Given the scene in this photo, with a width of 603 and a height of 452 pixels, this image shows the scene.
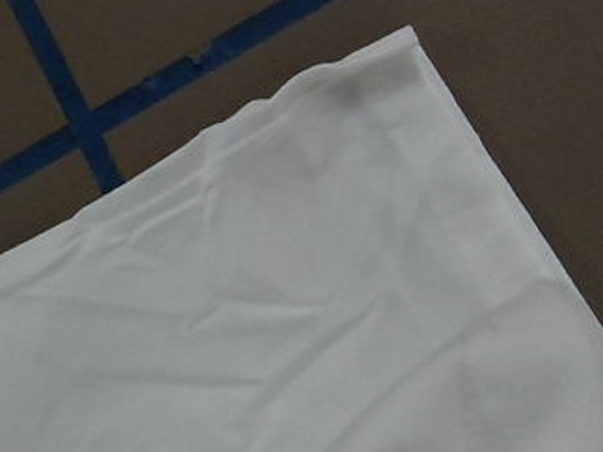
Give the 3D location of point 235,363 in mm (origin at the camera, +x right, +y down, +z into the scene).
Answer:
(-23, 48, 306)

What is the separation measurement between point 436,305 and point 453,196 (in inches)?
1.44

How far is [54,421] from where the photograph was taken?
0.316 m

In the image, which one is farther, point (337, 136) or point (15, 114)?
point (15, 114)

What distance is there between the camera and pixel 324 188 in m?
0.298

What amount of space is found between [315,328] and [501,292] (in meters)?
0.062

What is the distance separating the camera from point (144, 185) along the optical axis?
30.6 cm

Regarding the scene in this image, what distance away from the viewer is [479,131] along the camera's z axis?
11.56 inches

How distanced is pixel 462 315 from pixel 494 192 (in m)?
0.041

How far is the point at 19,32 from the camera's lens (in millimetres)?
318

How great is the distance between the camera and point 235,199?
0.991 feet

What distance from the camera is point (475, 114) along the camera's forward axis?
0.963 ft

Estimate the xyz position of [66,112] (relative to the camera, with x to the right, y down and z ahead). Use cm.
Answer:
(-8.9, -4.3, 31.6)

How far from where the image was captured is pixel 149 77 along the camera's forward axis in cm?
31.1

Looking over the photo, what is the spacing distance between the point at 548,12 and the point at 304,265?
0.116 meters

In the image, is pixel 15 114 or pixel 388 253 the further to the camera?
pixel 15 114

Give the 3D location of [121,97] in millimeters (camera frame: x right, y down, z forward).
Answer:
(-66, -48, 313)

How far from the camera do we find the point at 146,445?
31.1cm

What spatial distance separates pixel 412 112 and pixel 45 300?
0.149 metres

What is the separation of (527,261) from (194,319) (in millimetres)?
114
